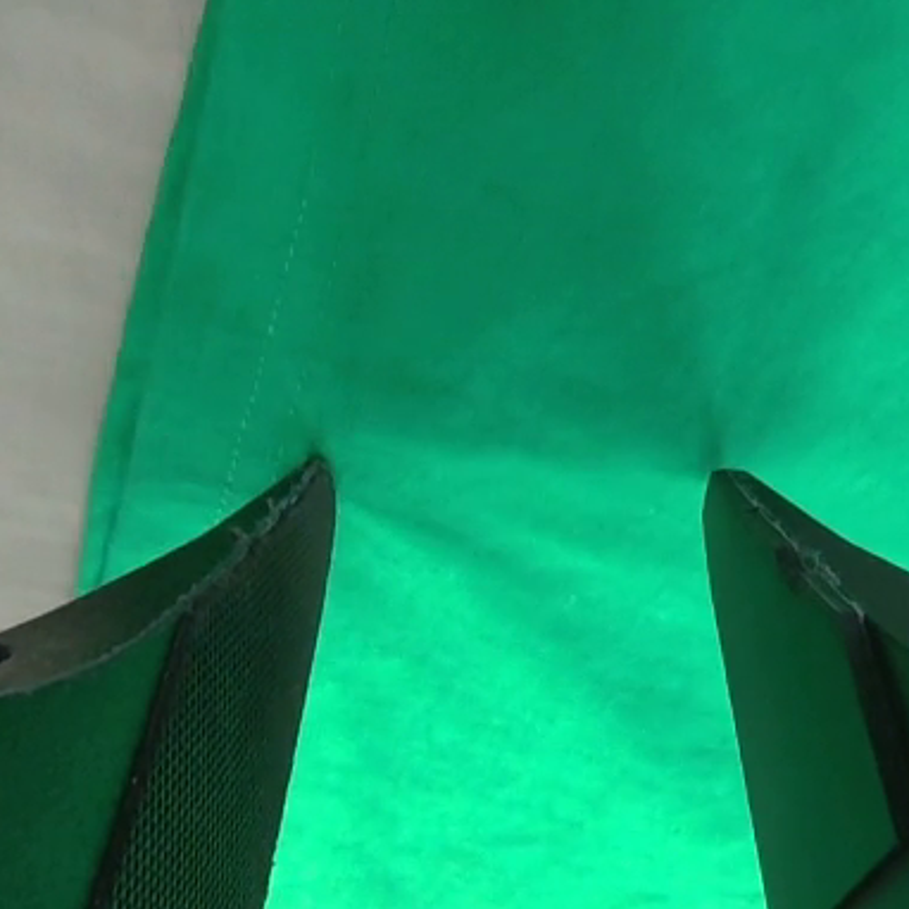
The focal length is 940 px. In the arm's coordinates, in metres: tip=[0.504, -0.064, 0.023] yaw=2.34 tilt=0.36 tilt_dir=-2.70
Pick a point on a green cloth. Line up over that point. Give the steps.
Green cloth: at (643, 136)
Spot straight below the gripper: (523, 462)
Gap right in the image ≈ 0.017 m
Gap up in the image ≈ 0.053 m
Image right, in the arm's axes = (cos(yaw), sin(yaw)) = (cos(2.34), sin(2.34)) = (-0.696, 0.718)
Image up, in the arm's axes = (-sin(yaw), cos(yaw)) = (-0.718, -0.696)
Move = gap right × image right + gap up × image up = 0.017 × (-0.696, 0.718) + 0.053 × (-0.718, -0.696) = (-0.050, -0.025) m
New position = tip + move = (0.504, -0.064) + (-0.050, -0.025) = (0.454, -0.089) m
Length of the move = √((-0.050)² + (-0.025)²) = 0.056 m
Lined up before the move (within 0.02 m)? 0.056 ≥ 0.02, so no
